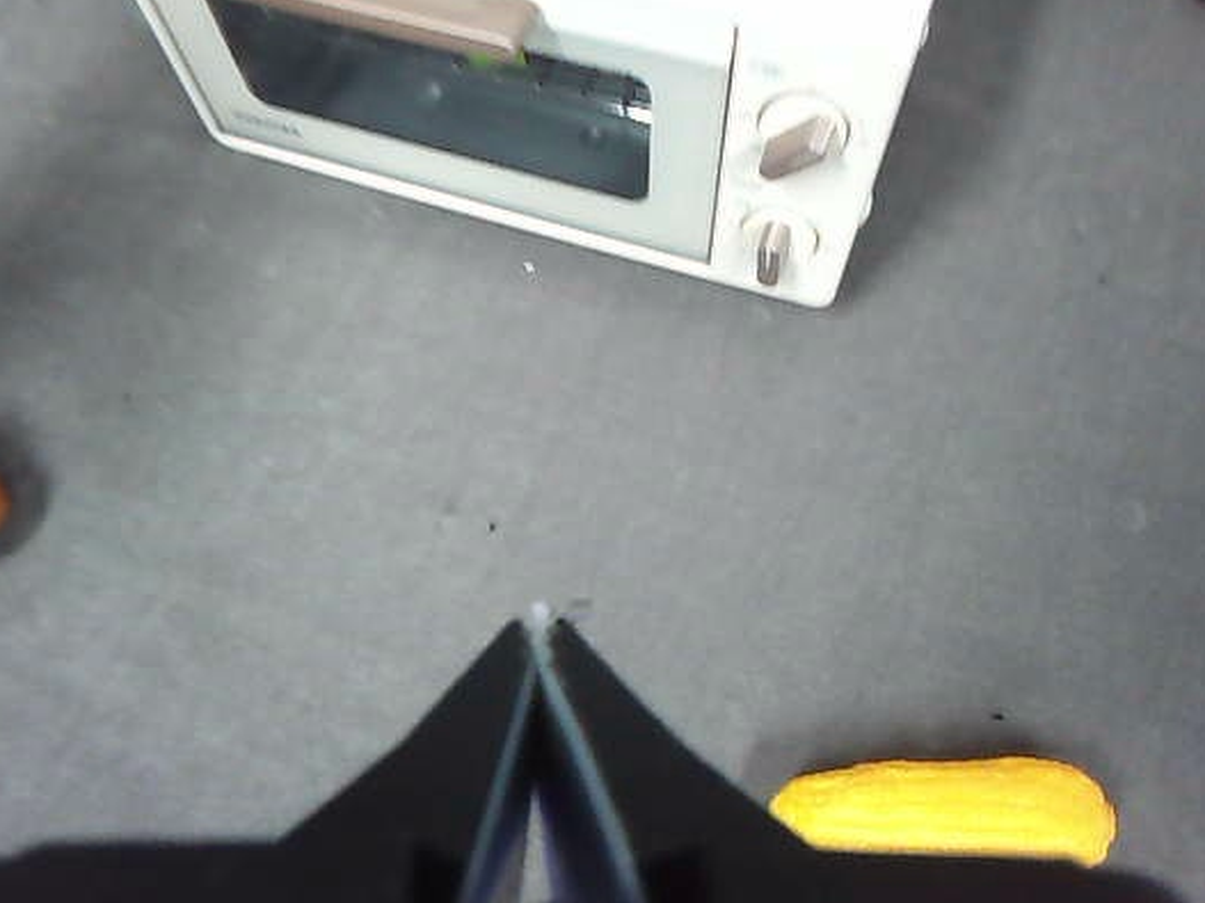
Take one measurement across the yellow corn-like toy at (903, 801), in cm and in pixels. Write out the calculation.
Actual size: about 13.2 cm
Edge pixels: (778, 794), (1114, 814)
Size in the image = sqrt((1114 - 778)^2 + (814 - 794)^2) = 337 px
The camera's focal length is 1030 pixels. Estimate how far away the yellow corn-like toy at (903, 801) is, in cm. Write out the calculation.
Distance = focal length * actual size / size in the image = 1030 * 13.2 / 337 = 40.3 cm
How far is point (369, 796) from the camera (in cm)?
8.6
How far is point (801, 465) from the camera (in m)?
0.52
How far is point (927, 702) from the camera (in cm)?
47.0
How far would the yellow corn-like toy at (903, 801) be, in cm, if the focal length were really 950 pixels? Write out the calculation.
Distance = focal length * actual size / size in the image = 950 * 13.2 / 337 = 37.2 cm
